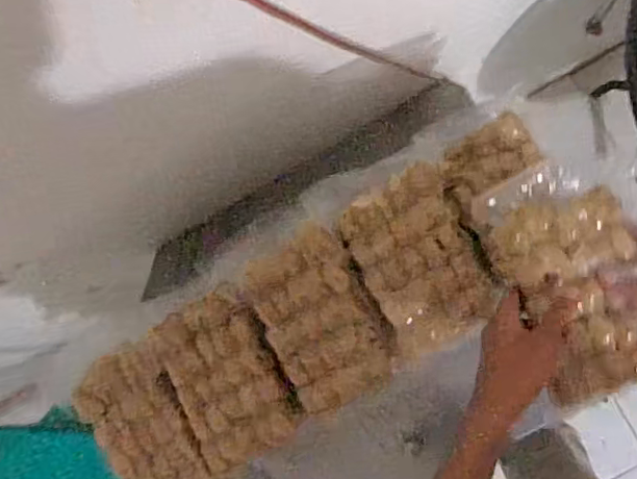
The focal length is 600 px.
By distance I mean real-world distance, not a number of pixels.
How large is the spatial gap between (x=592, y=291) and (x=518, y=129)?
0.267 metres

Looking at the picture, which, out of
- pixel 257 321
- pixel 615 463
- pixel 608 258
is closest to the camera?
pixel 608 258

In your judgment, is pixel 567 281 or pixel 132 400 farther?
pixel 132 400

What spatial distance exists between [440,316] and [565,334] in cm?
16.3

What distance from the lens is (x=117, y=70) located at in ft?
2.118

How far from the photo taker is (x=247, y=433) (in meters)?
0.742

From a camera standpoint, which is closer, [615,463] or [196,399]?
[196,399]

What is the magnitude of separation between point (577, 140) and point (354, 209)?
93.0 cm

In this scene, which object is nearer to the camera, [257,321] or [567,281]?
[567,281]

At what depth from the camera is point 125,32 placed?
633mm

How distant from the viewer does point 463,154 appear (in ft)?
2.353

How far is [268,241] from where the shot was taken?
728 mm

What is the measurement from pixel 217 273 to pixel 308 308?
0.387 ft

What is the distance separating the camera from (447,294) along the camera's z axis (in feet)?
2.182

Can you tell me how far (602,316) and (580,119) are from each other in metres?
1.000

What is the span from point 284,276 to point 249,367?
0.115 m

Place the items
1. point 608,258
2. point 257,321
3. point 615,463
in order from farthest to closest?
1. point 615,463
2. point 257,321
3. point 608,258

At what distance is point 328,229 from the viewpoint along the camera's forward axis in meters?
0.710

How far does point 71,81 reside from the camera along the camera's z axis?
2.047 feet

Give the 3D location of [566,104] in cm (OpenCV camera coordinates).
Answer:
(59.4, -32.3, 138.1)

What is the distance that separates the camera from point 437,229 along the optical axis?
674mm

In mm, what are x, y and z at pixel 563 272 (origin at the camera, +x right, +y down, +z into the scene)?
(227, 31, 532)

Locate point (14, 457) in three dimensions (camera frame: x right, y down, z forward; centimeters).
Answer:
(-60.8, 44.8, 134.2)
